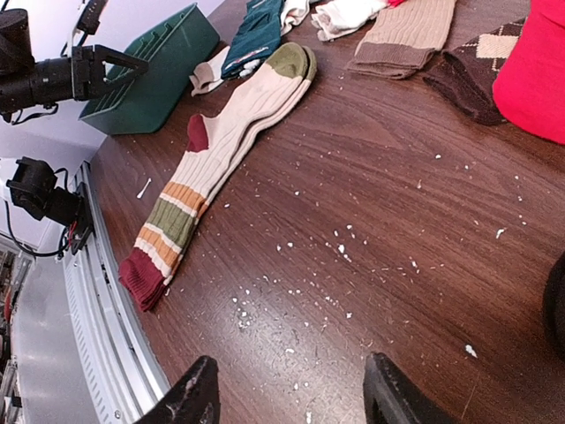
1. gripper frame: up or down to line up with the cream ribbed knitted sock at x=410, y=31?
up
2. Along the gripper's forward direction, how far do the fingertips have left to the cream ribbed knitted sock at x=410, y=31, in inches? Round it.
~8 inches
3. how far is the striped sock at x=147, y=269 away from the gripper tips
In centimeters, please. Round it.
~23 centimeters
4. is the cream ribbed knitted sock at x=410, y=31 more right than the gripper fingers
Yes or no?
yes
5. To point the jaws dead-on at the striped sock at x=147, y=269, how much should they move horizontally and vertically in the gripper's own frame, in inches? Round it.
6 inches to the left; 3 inches down
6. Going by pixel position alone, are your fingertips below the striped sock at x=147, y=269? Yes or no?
yes
